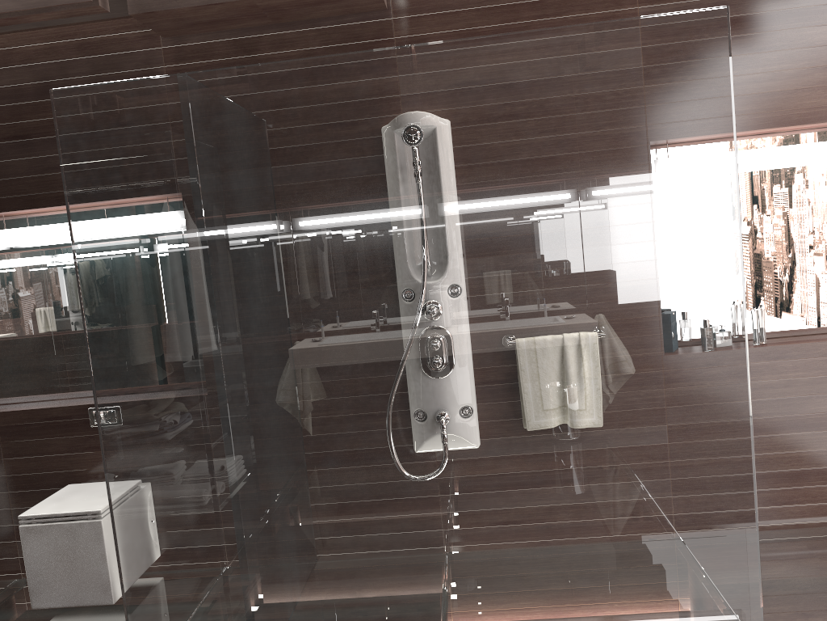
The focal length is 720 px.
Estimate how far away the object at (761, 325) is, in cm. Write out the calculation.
Edges: (760, 301), (762, 344)
Physical span ≈ 18.8 cm
Span in pixels = √((762 − 760)² + (344 − 301)²) = 43 px
Depth = focal length × physical span / span in pixels = 720 × 18.8 / 43 = 314.8 cm
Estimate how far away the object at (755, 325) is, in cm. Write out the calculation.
Edges: (754, 308), (757, 345)
Physical span ≈ 16.5 cm
Span in pixels = √((757 − 754)² + (345 − 308)²) = 37 px
Depth = focal length × physical span / span in pixels = 720 × 16.5 / 37 = 321.1 cm
